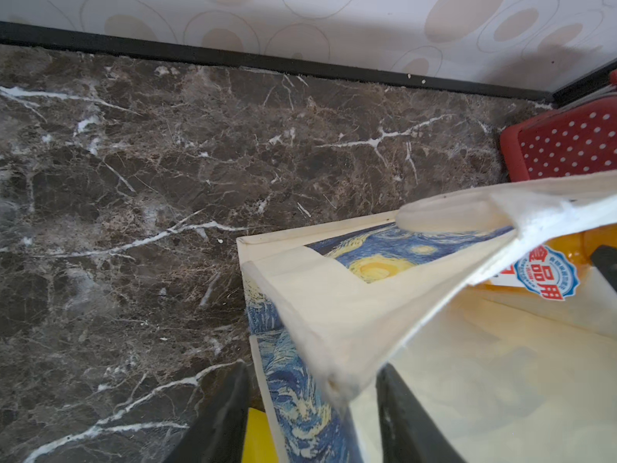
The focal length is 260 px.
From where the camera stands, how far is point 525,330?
304 millimetres

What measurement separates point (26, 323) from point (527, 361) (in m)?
0.52

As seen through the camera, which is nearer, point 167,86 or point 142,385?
point 142,385

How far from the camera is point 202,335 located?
312 mm

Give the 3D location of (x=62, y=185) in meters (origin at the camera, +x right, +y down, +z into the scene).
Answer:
(-0.268, -0.047, 0.286)

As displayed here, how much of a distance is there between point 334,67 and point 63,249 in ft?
1.41

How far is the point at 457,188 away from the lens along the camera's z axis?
1.507 ft

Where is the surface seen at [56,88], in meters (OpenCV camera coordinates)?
(-0.282, -0.150, 0.293)

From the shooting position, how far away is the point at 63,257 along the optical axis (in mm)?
280

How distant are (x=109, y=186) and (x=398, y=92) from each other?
44.3 centimetres

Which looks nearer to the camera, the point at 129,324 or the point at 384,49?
the point at 129,324

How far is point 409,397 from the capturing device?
7.5 centimetres

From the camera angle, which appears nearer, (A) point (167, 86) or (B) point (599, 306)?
(B) point (599, 306)

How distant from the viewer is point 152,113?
320 millimetres

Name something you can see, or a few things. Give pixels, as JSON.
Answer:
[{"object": "big clear amber bottle", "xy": [547, 272]}]

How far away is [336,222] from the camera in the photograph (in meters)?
0.38

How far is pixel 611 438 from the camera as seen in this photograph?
0.19m

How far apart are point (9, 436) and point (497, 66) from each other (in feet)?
2.79
